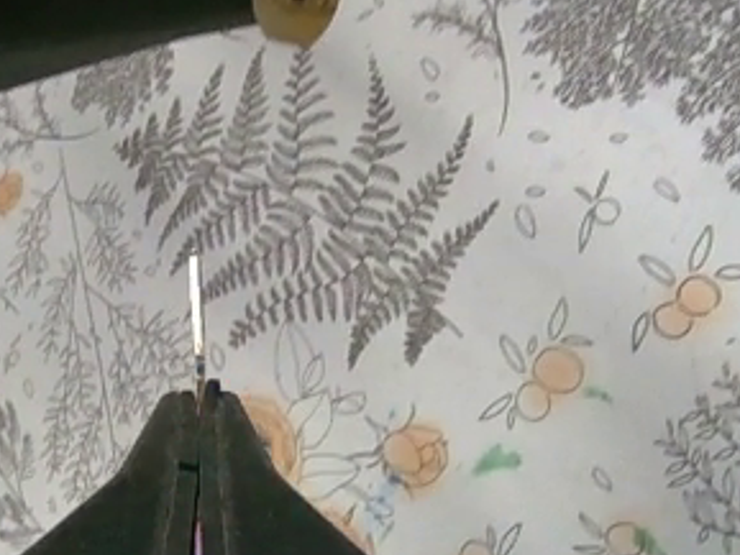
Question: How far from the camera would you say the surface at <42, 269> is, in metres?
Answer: About 0.372 metres from the camera.

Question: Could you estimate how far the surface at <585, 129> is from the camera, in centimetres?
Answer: About 27.2 centimetres from the camera.

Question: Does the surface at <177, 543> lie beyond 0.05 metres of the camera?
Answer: Yes.

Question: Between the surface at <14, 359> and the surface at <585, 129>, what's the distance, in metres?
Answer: It's about 0.223 metres.

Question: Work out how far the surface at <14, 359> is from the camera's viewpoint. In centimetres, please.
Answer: The depth is 36.8 centimetres.

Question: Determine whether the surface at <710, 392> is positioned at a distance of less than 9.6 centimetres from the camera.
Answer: No.

